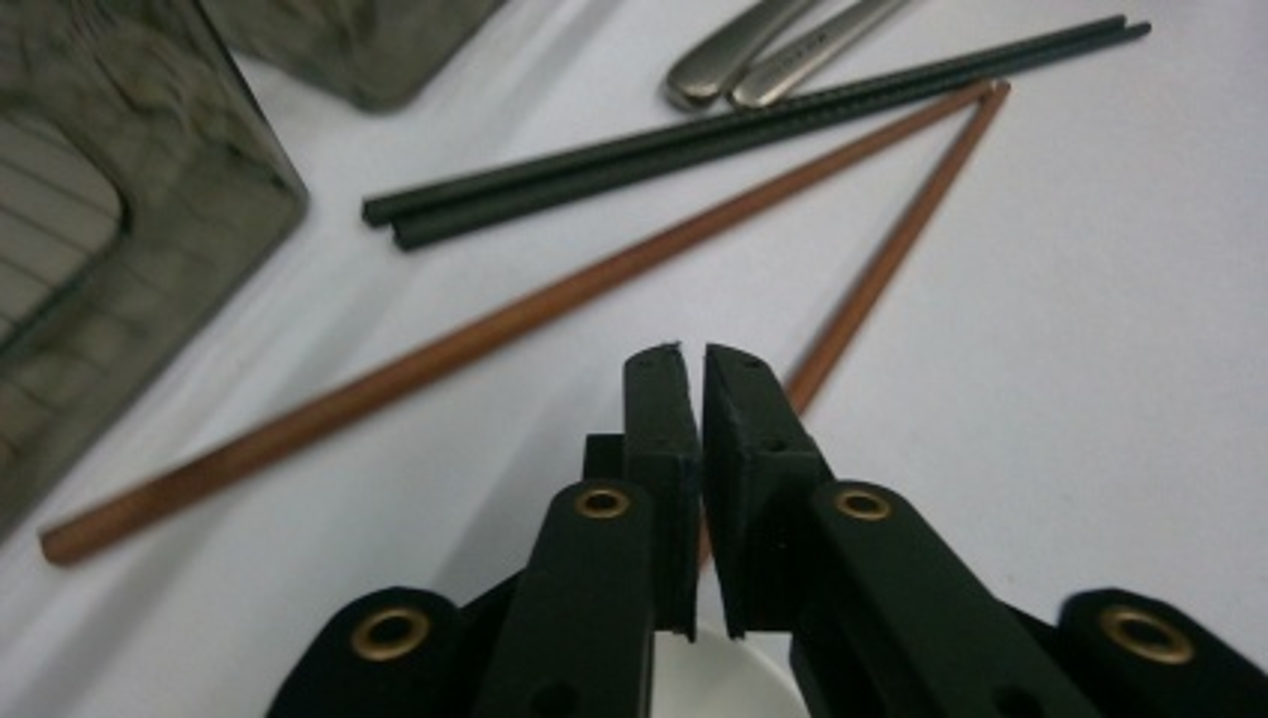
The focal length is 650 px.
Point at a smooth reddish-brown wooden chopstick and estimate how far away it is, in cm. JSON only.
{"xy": [309, 423], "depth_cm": 13.3}
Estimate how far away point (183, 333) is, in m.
0.138
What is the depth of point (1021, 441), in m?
0.142
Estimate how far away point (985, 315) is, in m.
0.156
